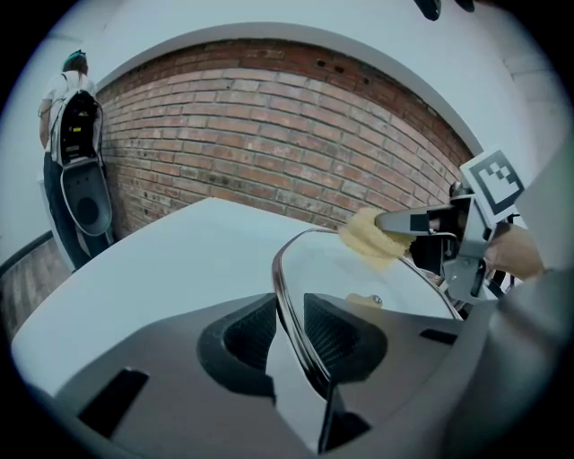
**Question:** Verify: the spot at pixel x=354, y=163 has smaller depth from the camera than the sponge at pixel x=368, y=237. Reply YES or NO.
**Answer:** NO

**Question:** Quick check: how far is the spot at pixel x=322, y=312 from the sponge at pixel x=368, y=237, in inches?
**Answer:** 5.7in

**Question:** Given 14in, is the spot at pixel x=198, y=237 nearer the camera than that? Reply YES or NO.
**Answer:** YES

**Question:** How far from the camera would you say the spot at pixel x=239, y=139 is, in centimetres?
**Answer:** 46.0cm

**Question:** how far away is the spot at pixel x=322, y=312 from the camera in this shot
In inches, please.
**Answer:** 3.2in

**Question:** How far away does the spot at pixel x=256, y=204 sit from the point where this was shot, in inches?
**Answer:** 22.2in

